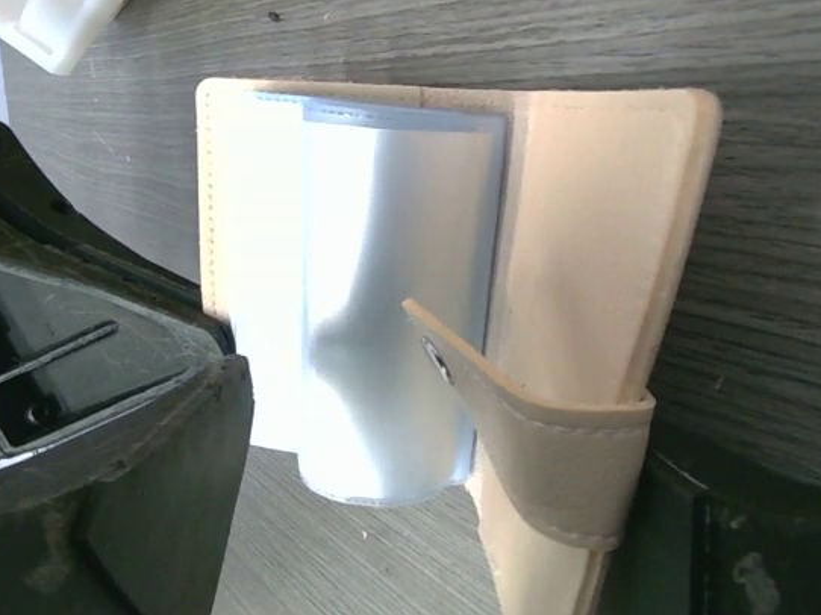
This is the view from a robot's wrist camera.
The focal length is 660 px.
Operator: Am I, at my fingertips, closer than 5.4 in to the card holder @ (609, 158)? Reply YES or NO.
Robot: YES
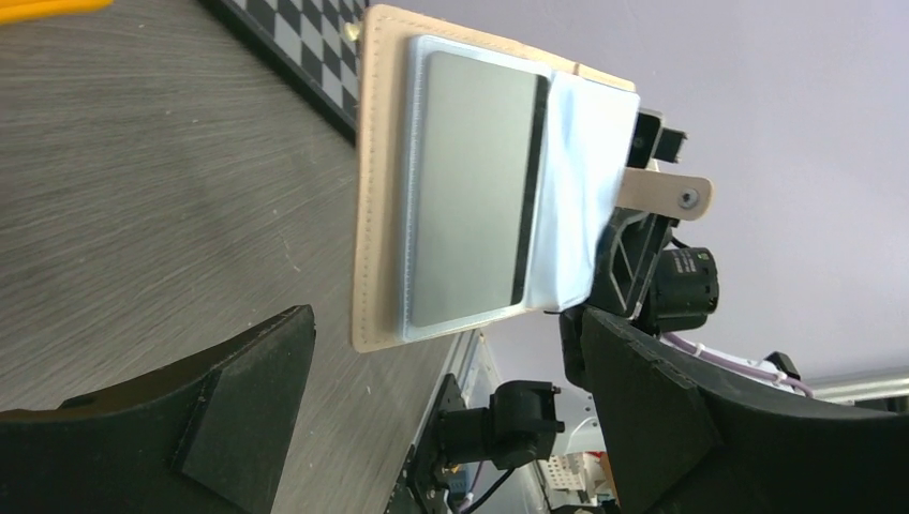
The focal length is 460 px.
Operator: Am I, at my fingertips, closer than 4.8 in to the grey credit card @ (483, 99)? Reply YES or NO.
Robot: YES
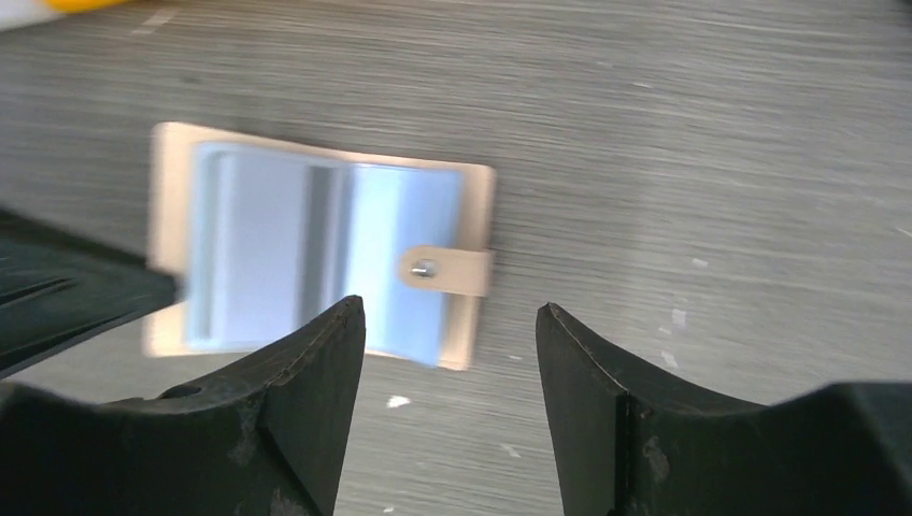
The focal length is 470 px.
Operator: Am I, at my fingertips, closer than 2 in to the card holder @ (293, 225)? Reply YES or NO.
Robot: NO
